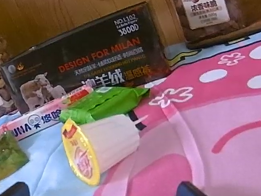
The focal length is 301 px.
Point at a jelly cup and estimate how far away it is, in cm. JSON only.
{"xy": [101, 147], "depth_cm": 19.1}
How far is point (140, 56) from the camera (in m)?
0.327
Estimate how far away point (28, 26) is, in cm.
56.3
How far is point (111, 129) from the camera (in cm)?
20.4
